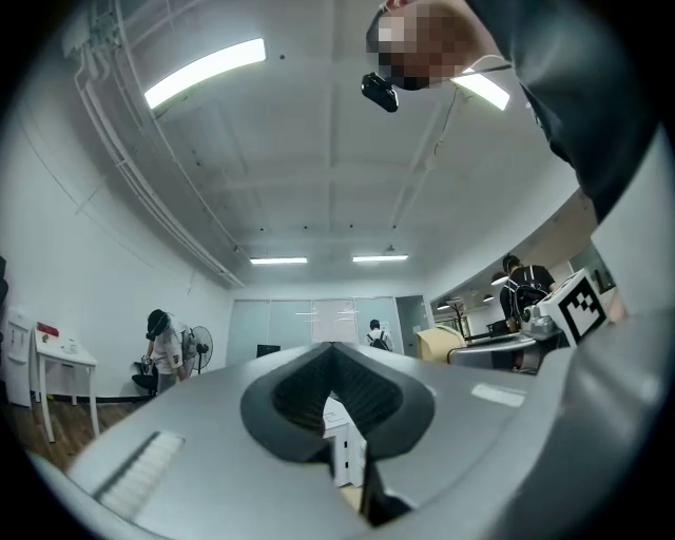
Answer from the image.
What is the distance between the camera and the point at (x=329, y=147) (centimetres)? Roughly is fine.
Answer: 227 centimetres
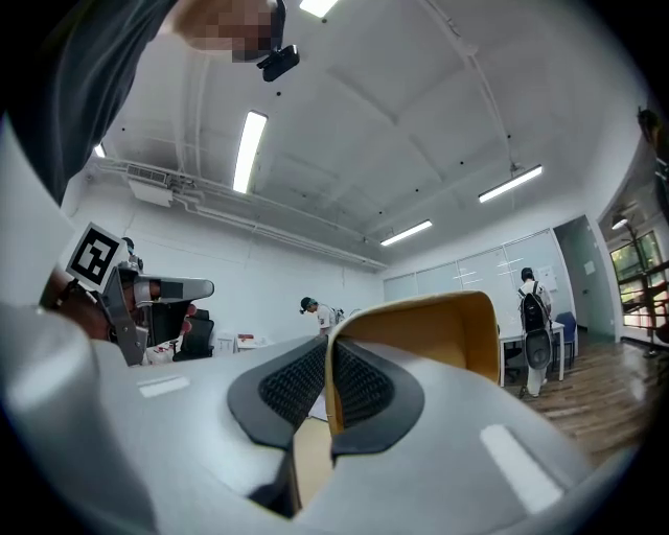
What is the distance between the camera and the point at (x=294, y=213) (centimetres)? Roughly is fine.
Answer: 367 centimetres
